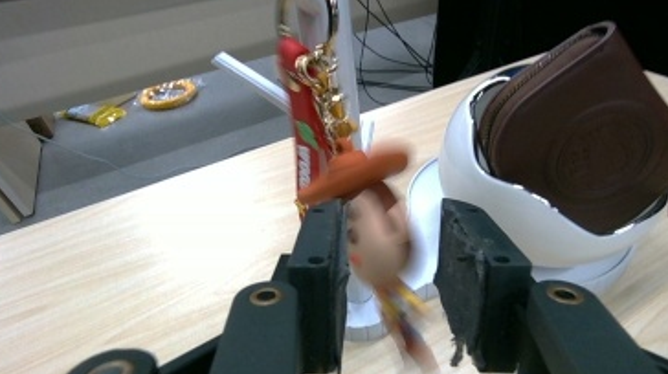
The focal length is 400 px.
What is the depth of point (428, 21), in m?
2.018
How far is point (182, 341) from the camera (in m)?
0.249
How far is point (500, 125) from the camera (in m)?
0.202
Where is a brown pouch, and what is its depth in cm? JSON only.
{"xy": [584, 140], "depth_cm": 20.5}
